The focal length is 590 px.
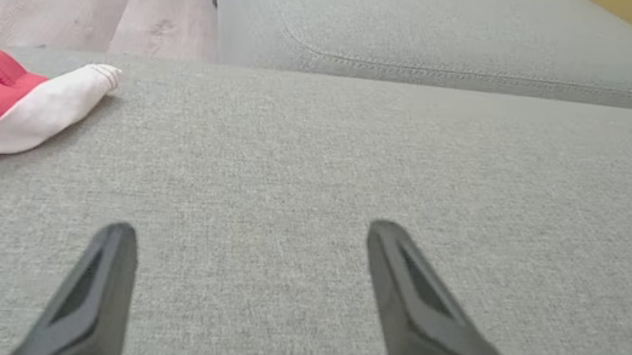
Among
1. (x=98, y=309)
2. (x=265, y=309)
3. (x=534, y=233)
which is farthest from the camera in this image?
(x=534, y=233)

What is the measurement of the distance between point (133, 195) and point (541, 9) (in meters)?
0.687

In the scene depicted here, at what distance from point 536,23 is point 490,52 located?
0.117m

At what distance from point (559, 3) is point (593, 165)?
566 mm

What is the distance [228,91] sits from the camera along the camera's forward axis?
1.194ft

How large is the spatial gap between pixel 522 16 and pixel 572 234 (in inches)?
20.56

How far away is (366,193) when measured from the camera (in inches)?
11.11

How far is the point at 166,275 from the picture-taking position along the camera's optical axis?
212mm

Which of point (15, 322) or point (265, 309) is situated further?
point (265, 309)

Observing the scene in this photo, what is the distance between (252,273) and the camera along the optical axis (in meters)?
0.222

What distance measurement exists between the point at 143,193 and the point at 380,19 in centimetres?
47.2

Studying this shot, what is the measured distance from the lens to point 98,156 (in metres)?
0.268

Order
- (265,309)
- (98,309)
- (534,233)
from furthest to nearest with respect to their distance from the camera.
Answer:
(534,233), (265,309), (98,309)

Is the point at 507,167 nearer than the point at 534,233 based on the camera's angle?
No

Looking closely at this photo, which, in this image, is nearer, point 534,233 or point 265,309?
point 265,309

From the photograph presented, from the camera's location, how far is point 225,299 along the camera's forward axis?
0.684 feet

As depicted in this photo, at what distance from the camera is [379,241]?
104 mm

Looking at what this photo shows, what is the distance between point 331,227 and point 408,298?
0.167m

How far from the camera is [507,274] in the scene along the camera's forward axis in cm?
25.1

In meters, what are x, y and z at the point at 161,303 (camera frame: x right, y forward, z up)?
(-0.054, 0.201, -0.044)

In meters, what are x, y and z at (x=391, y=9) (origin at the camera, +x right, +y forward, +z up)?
(0.083, 0.685, 0.189)

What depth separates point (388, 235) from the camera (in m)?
0.104

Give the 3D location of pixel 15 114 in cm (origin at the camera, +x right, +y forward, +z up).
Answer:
(-13.3, 25.0, 2.8)
